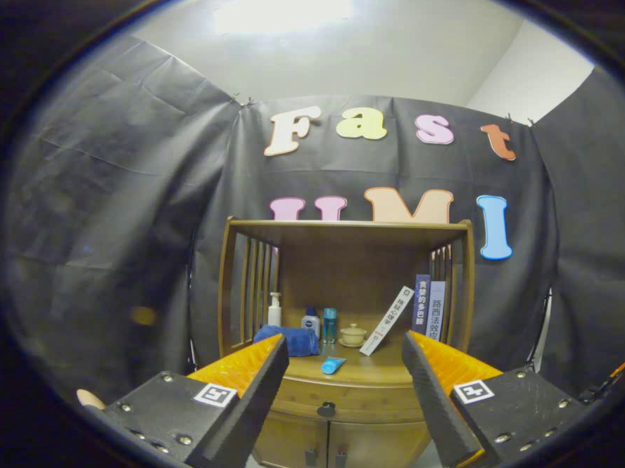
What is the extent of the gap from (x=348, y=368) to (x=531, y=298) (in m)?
0.843

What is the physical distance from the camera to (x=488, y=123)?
0.896 metres

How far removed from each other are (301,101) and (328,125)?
1.121ft

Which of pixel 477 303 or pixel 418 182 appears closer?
pixel 477 303

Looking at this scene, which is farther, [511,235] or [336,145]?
[336,145]

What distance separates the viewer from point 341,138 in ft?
3.291

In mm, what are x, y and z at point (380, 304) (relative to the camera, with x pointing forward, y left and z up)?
(706, -221, -269)

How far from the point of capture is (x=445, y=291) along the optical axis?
461mm

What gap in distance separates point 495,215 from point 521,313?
19.75 inches

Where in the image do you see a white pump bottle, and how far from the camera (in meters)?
(274, 309), 0.695 meters

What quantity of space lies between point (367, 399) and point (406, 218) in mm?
706

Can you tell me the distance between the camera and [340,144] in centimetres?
99.1

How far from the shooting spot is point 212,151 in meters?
0.978

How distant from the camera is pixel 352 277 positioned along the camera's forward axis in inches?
29.73

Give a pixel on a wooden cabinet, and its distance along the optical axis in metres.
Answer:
[345, 401], 0.354 metres

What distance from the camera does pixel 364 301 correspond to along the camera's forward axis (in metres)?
0.723

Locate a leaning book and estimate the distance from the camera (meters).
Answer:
(387, 320), 0.536 meters

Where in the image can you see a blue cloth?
[289, 339]

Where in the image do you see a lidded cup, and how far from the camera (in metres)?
[354, 333], 0.605 metres

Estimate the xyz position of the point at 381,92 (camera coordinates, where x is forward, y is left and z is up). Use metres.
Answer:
(1.155, -0.383, 1.050)

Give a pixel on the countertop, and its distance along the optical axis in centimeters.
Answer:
[370, 370], 43.5 centimeters

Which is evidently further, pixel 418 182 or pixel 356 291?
pixel 418 182

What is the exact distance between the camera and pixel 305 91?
1229 millimetres
